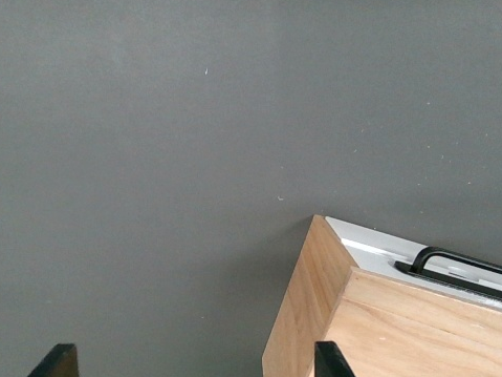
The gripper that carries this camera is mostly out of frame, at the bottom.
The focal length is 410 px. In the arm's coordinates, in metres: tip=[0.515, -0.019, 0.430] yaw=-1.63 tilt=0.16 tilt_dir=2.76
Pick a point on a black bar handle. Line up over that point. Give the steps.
Black bar handle: pixel (428, 252)
Spot straight below the gripper: (231, 187)
Gap right in the picture ~ 0.218 m
Gap up in the picture ~ -0.047 m
Picture right, in the arm's axes = (cos(yaw), sin(yaw)) = (cos(-1.63), sin(-1.63)) = (-0.059, -0.998)
Picture up, in the arm's axes = (-sin(yaw), cos(yaw)) = (0.998, -0.059)
Move = gap right * picture right + gap up * picture up = 0.218 * (-0.059, -0.998) + (-0.047) * (0.998, -0.059) = (-0.060, -0.215) m
Goal = tip + move = (0.515, -0.019) + (-0.060, -0.215) = (0.455, -0.234) m
Length of the move = sqrt((-0.060)**2 + (-0.215)**2) = 0.223 m
Lined up before moving (within 0.02 m)? 0.223 >= 0.02, so no
